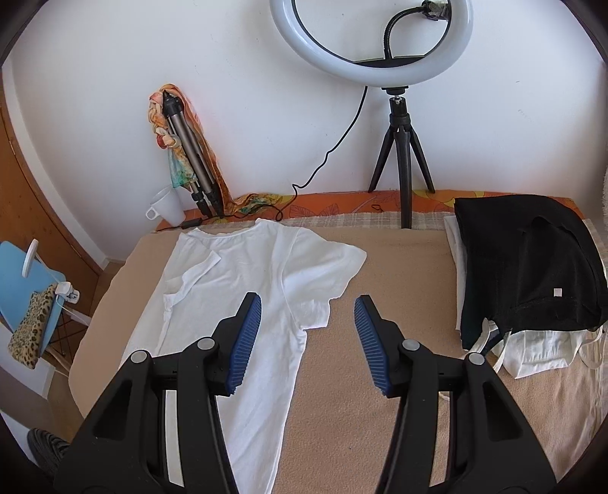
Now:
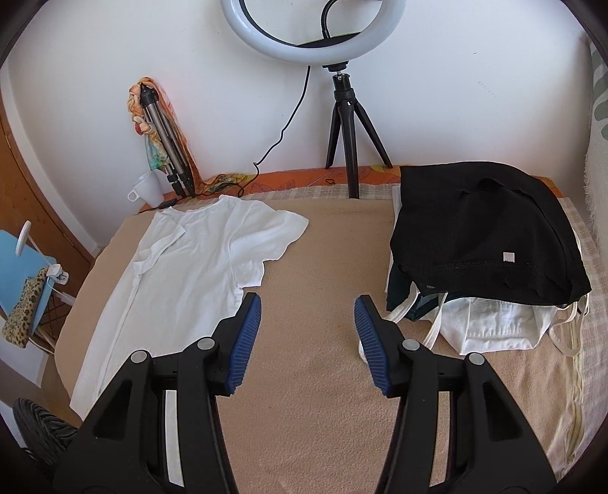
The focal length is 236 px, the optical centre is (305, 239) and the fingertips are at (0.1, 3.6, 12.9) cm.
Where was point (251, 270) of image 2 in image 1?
[314, 310]
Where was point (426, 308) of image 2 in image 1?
[492, 342]
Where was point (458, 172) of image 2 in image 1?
[512, 207]
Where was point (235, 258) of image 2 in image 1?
[290, 295]
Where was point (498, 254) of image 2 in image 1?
[550, 290]
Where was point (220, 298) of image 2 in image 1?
[280, 340]
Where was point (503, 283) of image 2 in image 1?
[554, 316]
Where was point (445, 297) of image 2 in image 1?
[510, 332]
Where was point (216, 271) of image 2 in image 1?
[270, 309]
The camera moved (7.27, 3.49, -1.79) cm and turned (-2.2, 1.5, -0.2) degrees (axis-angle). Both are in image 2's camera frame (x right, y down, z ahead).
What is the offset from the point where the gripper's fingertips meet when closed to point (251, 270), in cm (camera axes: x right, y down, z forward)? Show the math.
Match in image 1: (314, 310)
Lens distortion: small
Without the rotation = (314, 310) rotated by (2.2, -1.5, 0.2) degrees = (308, 300)
Disparity in x = 308 - 251 = 57 px
Pixels from centre = 308 - 305 = 3 px
Depth = (focal length * move right - pixels from centre * move ahead) / disparity = (236 * 7.27 - 3 * (-1.79)) / 57 = (1715.72 - (-5.37)) / 57 = 1721.09 / 57 = 30.2 cm
Right of the camera ~ -7.2 cm
Down from the camera ~ 4.2 cm
From the fingertips = (right, down, depth) - fingertips = (-7.2, 4.2, 30.2) - (0.1, 3.6, 12.9) = (-7.3, 0.6, 17.3) cm
Is that point where the fingertips would close? no
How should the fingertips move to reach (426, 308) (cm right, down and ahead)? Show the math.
Match in image 1: (492, 342)
Lens distortion: too large to triangulate
Depth ~ 18.3 cm
Right of the camera ~ 10.8 cm
Down from the camera ~ 6.2 cm
From the fingertips = (right, down, depth) - fingertips = (10.8, 6.2, 18.3) - (0.1, 3.6, 12.9) = (10.7, 2.6, 5.4) cm
Is that point where the fingertips would close? no
